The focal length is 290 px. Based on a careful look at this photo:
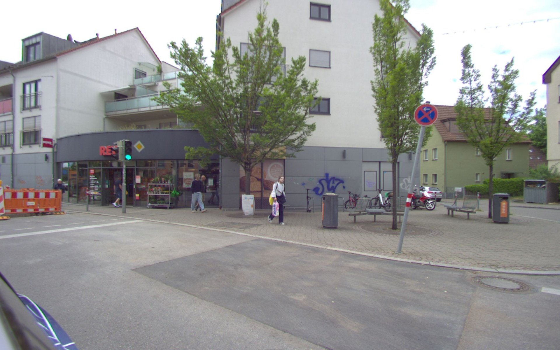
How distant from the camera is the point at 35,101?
2294cm

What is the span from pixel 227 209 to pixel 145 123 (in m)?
15.1

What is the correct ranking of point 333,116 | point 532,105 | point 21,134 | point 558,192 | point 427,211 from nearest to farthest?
1. point 532,105
2. point 427,211
3. point 333,116
4. point 558,192
5. point 21,134

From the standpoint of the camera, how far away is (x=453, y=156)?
31.9 metres

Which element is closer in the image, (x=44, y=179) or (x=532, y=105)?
(x=532, y=105)

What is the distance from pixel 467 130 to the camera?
474 inches

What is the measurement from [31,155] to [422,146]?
90.7ft

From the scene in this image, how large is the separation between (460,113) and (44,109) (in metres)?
27.6

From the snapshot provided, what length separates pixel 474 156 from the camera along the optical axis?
32.4 meters

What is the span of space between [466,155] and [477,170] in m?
2.11

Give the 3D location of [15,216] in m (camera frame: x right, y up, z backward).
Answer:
(-12.20, -1.94, -13.62)

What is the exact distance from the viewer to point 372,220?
34.4 ft

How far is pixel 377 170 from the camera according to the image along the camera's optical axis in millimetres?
18323

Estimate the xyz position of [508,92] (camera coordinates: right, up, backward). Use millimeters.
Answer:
(8789, 2978, -10989)

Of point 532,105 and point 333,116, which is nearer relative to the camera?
point 532,105

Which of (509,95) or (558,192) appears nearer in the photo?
(509,95)

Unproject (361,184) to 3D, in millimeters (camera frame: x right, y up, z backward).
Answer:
(5260, -622, -17884)

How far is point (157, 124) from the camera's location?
25.8m

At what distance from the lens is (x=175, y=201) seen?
17183 millimetres

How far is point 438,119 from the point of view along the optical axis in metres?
5.57

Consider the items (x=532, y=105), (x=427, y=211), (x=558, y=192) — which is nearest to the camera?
(x=532, y=105)

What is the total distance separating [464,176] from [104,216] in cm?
3429

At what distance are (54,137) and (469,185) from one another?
130 ft
